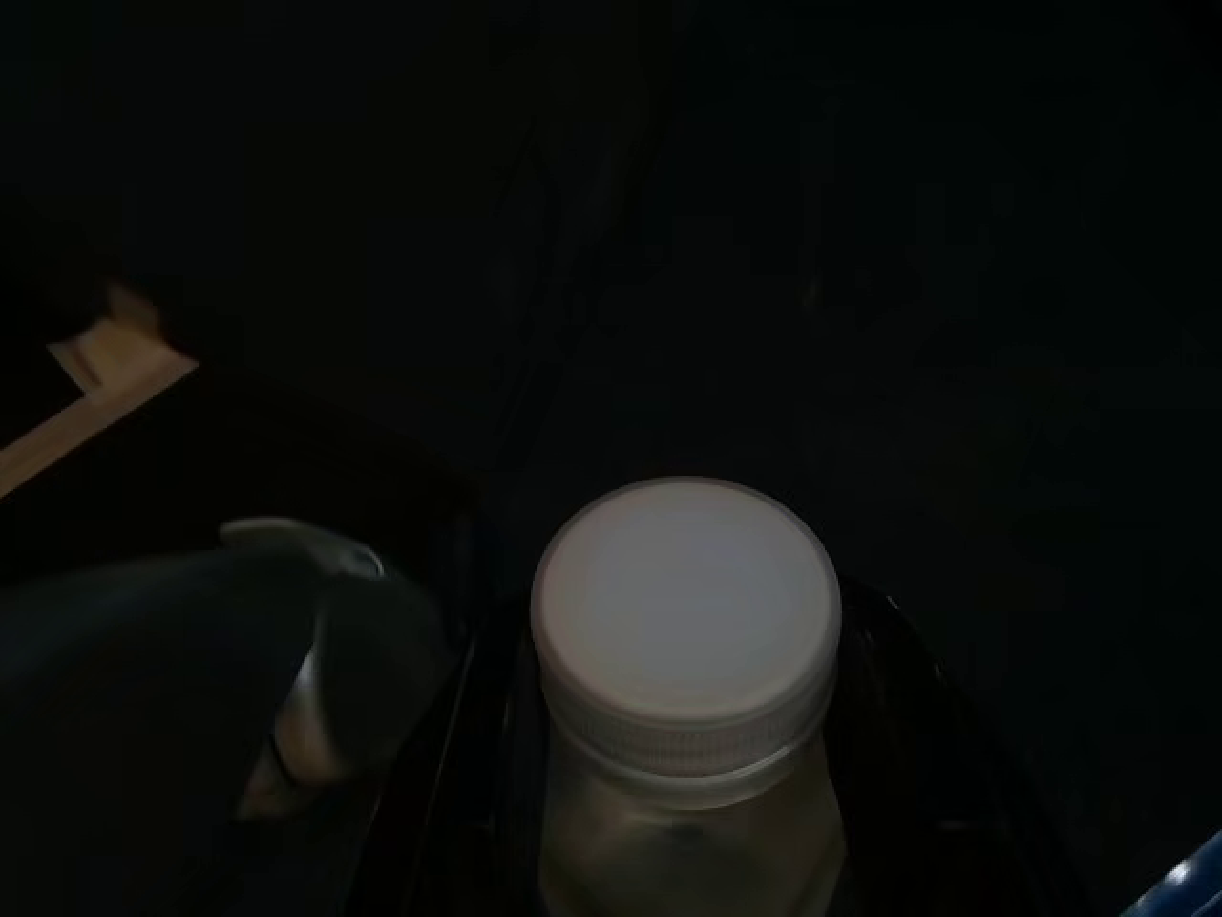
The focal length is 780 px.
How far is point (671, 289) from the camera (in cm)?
59.0
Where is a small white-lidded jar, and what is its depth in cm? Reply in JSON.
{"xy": [684, 602], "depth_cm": 8.3}
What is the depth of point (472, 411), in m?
0.58
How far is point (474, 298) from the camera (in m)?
0.58
